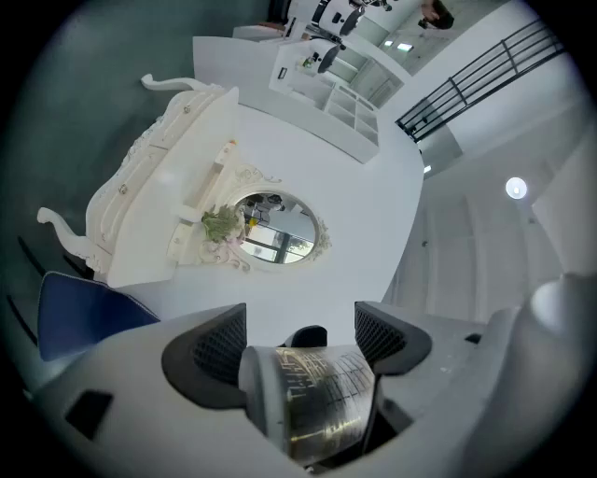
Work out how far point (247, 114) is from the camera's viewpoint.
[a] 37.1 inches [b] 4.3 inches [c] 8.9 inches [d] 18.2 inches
a
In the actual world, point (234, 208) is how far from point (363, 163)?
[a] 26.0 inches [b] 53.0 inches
b
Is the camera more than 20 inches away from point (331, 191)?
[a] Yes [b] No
a
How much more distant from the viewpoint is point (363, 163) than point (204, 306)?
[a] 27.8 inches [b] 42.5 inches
a
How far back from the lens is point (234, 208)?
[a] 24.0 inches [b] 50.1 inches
a
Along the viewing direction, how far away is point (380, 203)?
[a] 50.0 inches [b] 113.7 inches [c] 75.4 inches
a
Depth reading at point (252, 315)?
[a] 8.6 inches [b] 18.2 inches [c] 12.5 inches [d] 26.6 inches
d
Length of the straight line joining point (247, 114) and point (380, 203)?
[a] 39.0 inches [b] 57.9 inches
b
